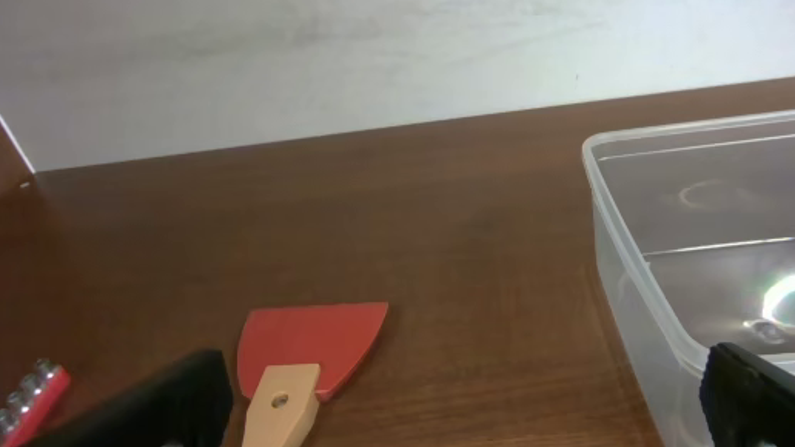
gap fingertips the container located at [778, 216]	13.3 inches
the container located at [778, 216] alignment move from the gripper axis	right 8.6 inches and down 3.8 inches
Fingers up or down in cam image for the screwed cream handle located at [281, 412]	down
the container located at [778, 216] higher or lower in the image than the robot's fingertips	higher
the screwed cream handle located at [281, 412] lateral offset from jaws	left 4.0 inches
